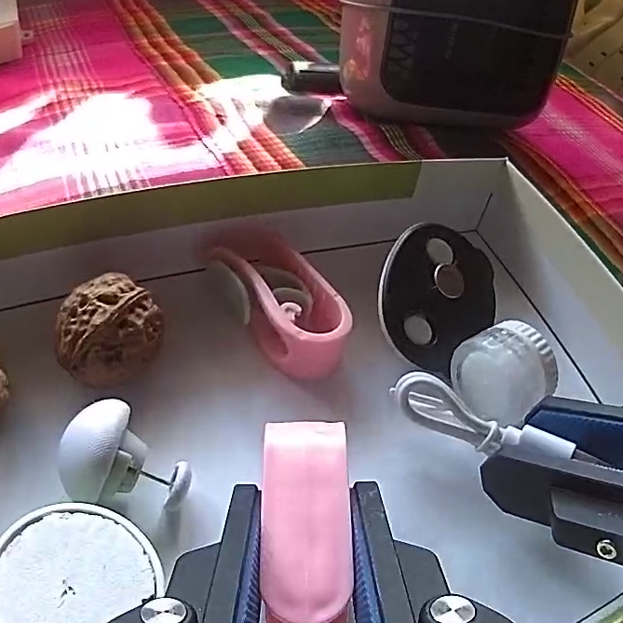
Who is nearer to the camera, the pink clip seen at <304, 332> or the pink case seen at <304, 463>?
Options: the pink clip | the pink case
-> the pink case
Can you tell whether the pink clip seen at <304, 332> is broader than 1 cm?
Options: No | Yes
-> Yes
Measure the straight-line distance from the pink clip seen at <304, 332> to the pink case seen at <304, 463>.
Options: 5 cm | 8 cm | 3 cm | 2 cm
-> 5 cm
